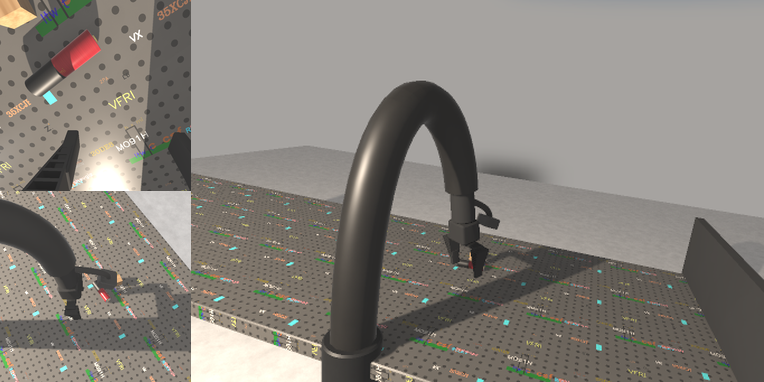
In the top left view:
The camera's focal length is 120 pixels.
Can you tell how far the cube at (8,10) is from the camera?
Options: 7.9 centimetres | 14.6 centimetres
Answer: 7.9 centimetres
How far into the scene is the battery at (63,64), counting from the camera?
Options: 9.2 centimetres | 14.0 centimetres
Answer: 9.2 centimetres
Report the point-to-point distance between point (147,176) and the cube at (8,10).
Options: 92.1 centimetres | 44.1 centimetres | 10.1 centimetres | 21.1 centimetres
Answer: 21.1 centimetres
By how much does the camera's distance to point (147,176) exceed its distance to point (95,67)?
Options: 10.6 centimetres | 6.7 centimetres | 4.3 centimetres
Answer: 4.3 centimetres
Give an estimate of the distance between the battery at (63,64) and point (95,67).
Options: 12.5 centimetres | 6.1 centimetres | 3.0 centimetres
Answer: 3.0 centimetres
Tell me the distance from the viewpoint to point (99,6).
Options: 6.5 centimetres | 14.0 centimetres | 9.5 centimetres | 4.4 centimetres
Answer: 9.5 centimetres
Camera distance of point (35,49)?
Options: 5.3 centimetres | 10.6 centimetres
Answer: 10.6 centimetres
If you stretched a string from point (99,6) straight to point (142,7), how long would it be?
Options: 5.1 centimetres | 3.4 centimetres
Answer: 3.4 centimetres
